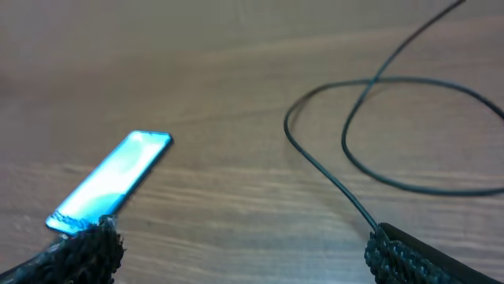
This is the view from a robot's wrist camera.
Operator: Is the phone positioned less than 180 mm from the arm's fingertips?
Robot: No.
